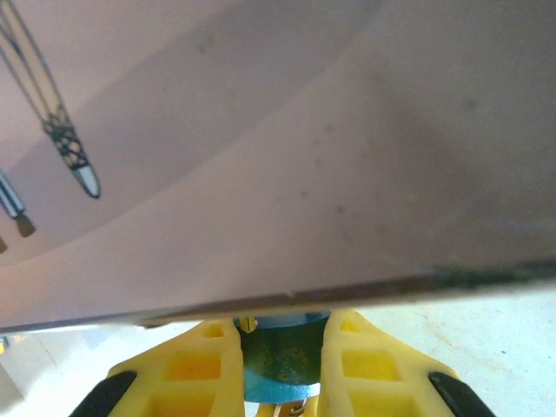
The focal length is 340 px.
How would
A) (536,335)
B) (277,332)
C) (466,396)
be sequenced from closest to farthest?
1. (466,396)
2. (277,332)
3. (536,335)

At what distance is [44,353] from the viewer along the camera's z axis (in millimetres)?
373

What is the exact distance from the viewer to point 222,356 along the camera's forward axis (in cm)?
6.9

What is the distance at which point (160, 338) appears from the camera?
0.734 feet

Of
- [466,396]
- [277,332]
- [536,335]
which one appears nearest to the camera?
[466,396]

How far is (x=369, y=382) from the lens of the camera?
0.199 ft

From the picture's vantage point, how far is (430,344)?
0.408ft

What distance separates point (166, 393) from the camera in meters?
0.058

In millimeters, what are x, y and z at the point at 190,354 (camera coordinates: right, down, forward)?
(-18, 30, 70)

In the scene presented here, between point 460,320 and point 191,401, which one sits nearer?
point 191,401

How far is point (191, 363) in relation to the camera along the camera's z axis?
7.1cm

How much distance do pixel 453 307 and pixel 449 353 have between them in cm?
2.0

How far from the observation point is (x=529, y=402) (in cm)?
11.5

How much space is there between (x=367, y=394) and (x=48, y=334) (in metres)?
0.385

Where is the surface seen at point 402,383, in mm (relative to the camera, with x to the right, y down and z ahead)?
(23, 31, 61)

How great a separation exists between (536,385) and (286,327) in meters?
0.092

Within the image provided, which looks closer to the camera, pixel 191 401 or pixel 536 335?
pixel 191 401

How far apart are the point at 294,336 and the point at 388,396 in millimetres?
29

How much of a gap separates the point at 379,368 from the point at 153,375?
46 millimetres

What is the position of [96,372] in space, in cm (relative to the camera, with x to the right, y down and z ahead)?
(-16.6, 15.2, 31.3)

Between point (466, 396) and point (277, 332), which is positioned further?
point (277, 332)

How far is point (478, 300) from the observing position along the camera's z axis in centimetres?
10.9

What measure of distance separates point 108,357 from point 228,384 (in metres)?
0.275
